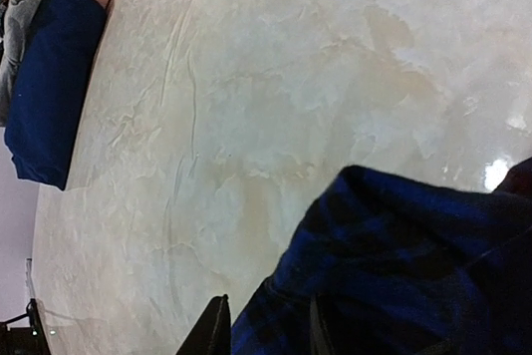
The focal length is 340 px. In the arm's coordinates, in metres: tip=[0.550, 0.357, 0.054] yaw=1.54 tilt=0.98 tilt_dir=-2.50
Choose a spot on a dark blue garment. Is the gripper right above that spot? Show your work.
Dark blue garment: pixel (68, 26)
Where the gripper would land: (294, 304)
Error right in the image ~ -0.312 m
Error up in the image ~ 0.258 m
Image right, in the arm's axes = (cos(yaw), sin(yaw)) = (cos(1.54), sin(1.54)) = (0.031, 1.000)
Image up, in the arm's axes = (-sin(yaw), cos(yaw)) = (-1.000, 0.031)
Move = error right * image right + error up * image up = -0.312 * (0.031, 1.000) + 0.258 * (-1.000, 0.031) = (-0.268, -0.304) m
Target = tip + move = (0.550, 0.357) + (-0.268, -0.304) = (0.282, 0.053) m
Distance to move = sqrt((-0.268)**2 + (-0.304)**2) = 0.405 m
Lined up (within 0.02 m)? 0.405 >= 0.02, so no
